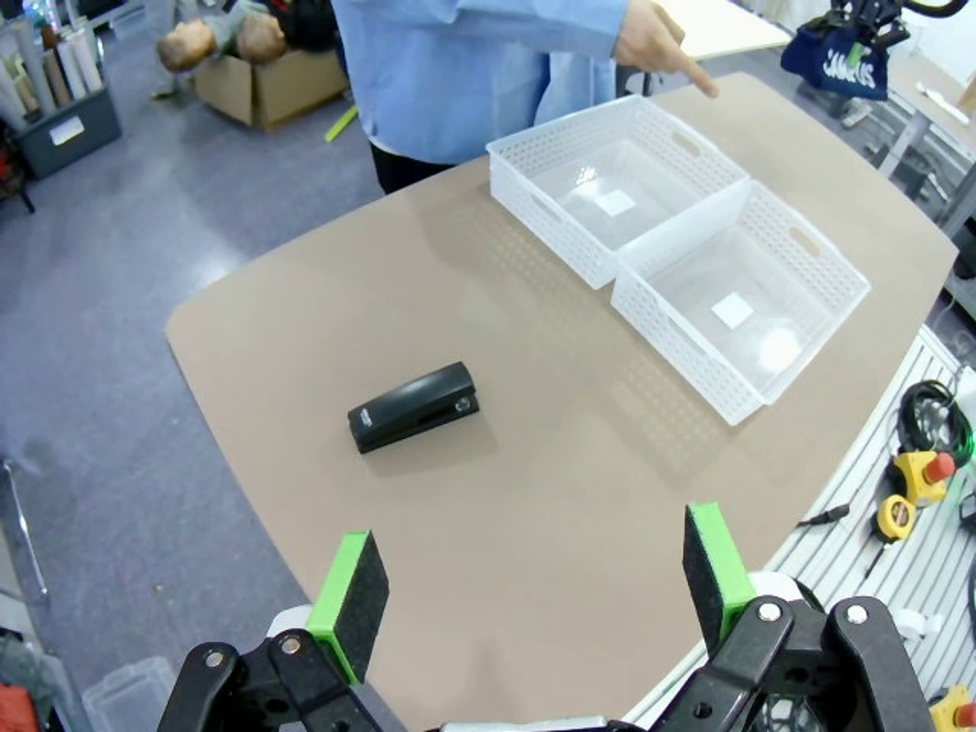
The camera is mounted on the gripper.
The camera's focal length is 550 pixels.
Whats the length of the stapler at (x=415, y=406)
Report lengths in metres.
0.114m
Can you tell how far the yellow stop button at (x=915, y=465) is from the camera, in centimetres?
63.3cm
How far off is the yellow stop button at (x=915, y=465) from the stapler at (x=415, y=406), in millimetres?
713mm
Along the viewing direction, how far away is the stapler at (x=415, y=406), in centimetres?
47.5cm
